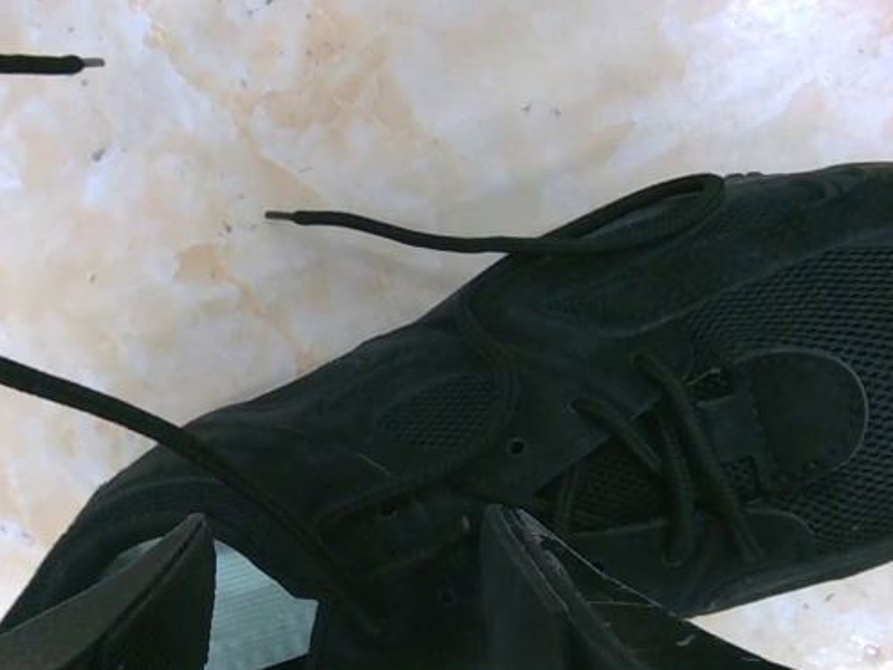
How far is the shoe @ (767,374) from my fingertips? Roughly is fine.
Around 8 centimetres to the shoe @ (767,374).
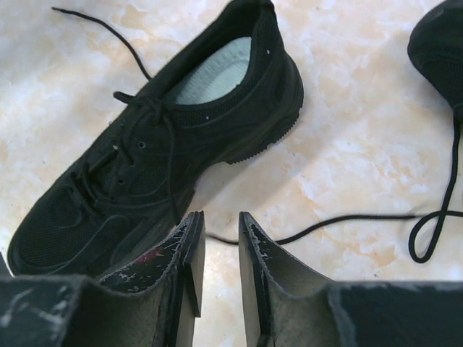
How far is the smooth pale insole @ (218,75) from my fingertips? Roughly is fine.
Around 14 centimetres to the smooth pale insole @ (218,75).
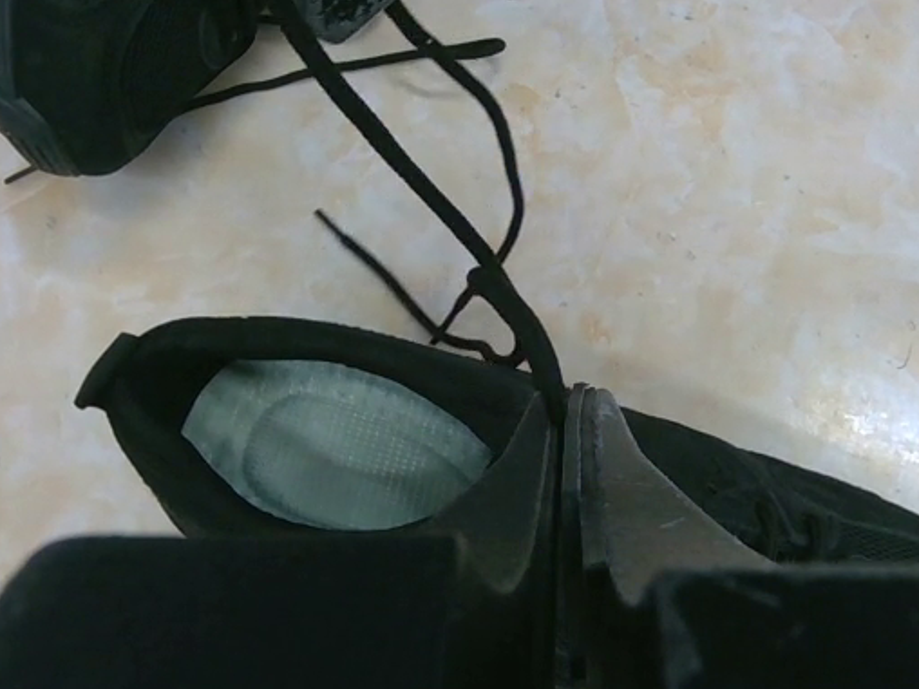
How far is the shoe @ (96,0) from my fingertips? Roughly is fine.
Around 22 centimetres to the shoe @ (96,0).
